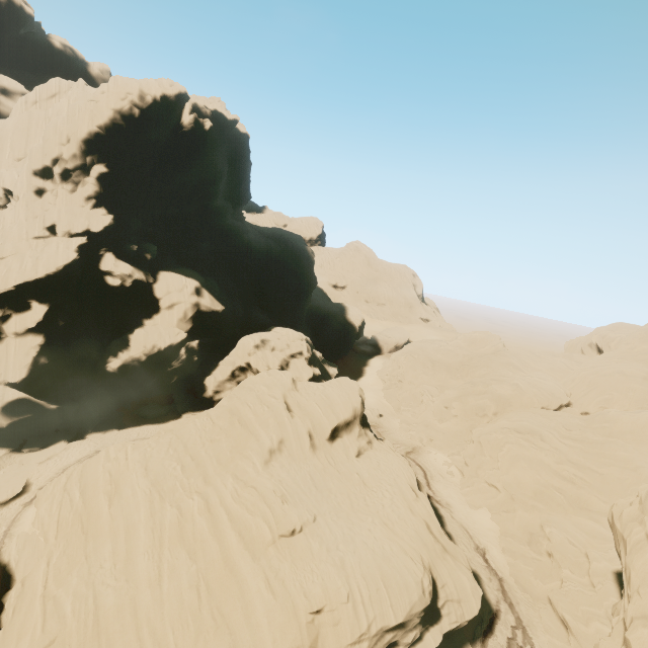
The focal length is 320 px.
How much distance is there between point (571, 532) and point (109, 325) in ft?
171

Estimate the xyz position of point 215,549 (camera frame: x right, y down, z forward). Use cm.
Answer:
(-621, 1285, 1848)

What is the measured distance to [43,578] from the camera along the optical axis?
19.9 m

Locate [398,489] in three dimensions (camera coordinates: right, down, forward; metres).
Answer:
(6.05, 13.46, 26.34)

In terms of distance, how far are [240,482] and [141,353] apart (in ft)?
83.8

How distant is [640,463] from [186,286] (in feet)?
174

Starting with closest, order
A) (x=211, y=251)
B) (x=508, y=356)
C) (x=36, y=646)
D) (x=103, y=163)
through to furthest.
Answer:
(x=36, y=646)
(x=103, y=163)
(x=508, y=356)
(x=211, y=251)

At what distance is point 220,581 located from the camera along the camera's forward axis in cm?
1753

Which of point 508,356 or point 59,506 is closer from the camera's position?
point 59,506

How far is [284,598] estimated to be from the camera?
647 inches

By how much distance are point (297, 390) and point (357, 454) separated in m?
8.14

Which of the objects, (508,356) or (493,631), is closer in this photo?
(493,631)

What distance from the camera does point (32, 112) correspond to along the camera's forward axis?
164 ft

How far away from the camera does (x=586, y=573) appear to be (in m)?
24.1

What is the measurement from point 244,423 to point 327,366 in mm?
35860

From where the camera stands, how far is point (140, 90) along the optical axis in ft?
131

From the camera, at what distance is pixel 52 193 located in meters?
41.3

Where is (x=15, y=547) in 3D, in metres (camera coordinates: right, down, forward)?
(-23.28, 16.86, 24.47)

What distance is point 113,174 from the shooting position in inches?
1599

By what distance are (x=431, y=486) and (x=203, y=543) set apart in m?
28.6

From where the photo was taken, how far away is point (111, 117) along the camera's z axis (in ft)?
129

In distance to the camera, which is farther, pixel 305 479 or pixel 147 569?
pixel 305 479

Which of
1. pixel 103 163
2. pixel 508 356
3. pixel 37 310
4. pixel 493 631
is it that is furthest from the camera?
pixel 508 356
